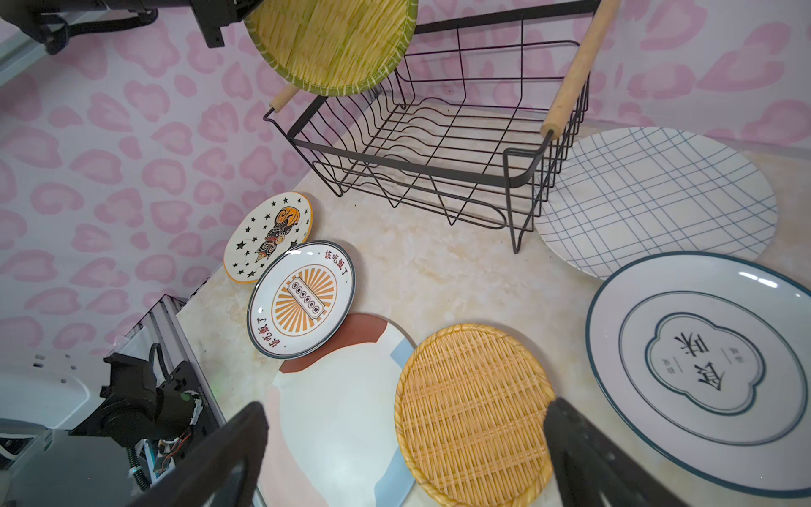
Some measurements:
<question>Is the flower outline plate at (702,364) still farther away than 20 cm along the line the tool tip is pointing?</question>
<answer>nope</answer>
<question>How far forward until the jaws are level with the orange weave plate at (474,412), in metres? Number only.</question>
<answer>0.149</answer>
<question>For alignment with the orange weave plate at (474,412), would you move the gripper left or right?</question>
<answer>right</answer>
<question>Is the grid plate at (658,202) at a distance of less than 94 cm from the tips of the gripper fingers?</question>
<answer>yep</answer>
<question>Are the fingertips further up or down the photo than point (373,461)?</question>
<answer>up</answer>
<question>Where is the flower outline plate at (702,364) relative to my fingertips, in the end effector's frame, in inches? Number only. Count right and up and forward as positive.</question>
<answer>(11.8, -5.1, 5.6)</answer>
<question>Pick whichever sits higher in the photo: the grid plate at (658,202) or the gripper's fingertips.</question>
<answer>the grid plate at (658,202)</answer>
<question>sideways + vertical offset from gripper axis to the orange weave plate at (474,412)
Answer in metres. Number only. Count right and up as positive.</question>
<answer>(0.083, -0.206)</answer>
